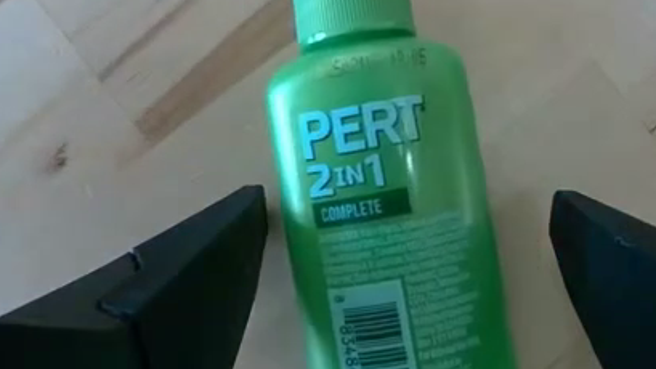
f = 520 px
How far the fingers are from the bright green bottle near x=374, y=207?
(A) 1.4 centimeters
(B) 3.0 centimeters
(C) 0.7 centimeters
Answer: (B) 3.0 centimeters
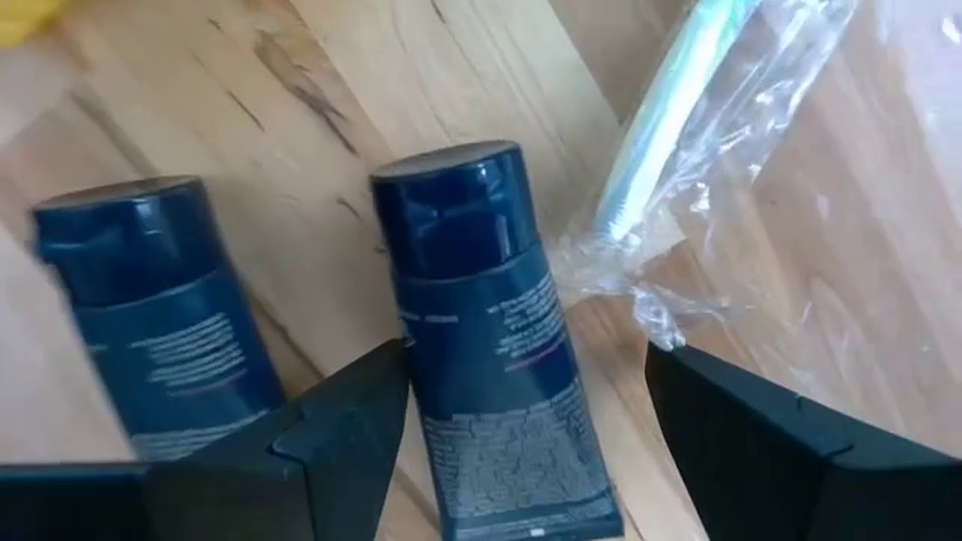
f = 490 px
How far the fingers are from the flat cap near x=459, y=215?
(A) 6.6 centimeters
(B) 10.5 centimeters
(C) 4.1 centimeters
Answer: (C) 4.1 centimeters
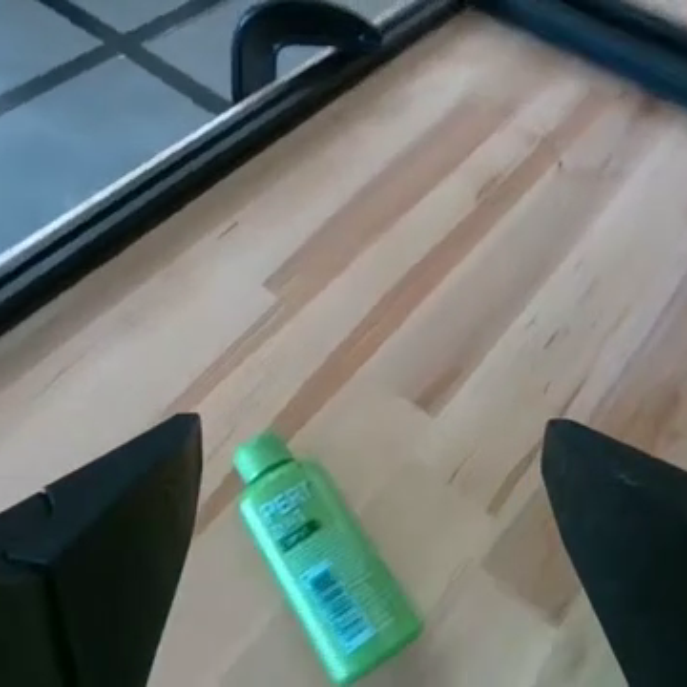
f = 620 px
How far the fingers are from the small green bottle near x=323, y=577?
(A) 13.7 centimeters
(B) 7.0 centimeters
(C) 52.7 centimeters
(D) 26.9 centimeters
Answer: (A) 13.7 centimeters
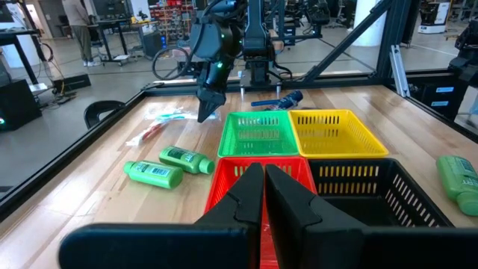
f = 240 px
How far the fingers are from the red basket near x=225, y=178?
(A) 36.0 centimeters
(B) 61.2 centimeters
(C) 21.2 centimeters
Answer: (C) 21.2 centimeters
